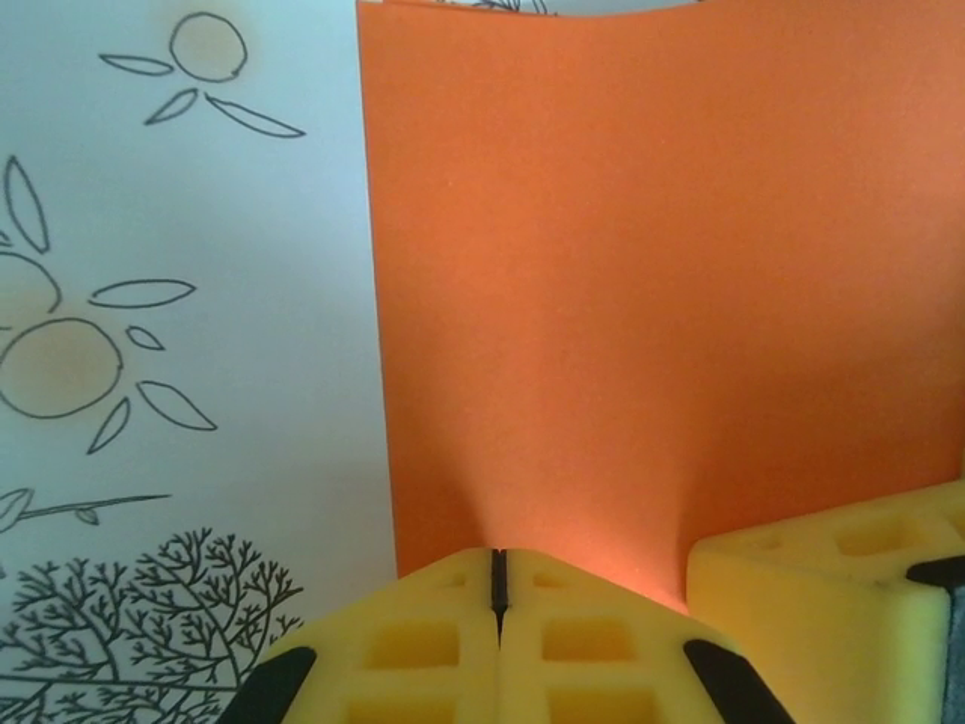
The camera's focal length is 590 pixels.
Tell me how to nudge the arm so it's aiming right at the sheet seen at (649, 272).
2.6 cm right / 4.2 cm up
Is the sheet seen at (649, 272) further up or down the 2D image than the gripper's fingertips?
up
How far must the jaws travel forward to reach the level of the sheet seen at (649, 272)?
2.8 cm
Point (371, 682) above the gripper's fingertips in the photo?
no
